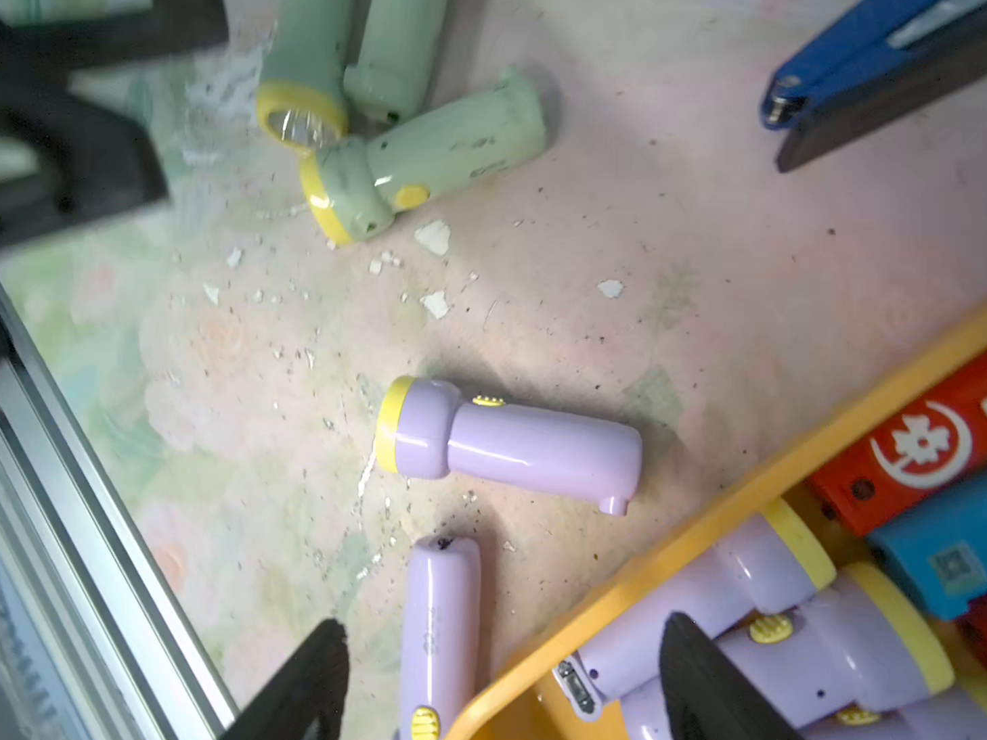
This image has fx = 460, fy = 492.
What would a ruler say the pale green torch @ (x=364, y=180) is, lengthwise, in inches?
about 4.7 in

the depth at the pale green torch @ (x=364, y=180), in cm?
about 22.2 cm

